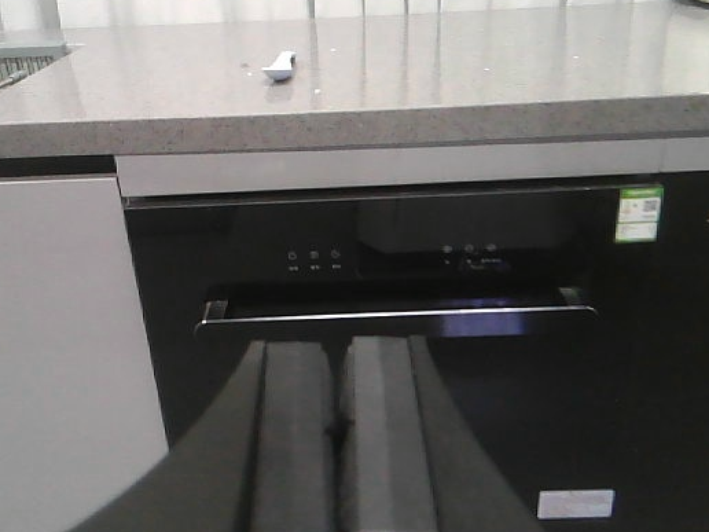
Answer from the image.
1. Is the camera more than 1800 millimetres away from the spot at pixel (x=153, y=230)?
No
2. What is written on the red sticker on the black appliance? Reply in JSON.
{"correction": "The sticker is green and white, not red", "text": "too blurry to read"}
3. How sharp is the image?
The image is somewhat soft and low in resolution, so small text can't be read.
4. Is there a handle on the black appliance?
Yes, a horizontal bar handle.
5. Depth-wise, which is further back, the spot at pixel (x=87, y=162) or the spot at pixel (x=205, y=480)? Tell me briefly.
I'd go with the spot at pixel (x=87, y=162).
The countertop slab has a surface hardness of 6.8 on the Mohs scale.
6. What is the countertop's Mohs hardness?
The countertop's hardness is 6.8 on the Mohs scale.
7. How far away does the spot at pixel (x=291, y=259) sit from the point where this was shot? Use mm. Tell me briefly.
About 767 millimetres.
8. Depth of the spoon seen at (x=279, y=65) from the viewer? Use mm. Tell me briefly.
About 820 millimetres.
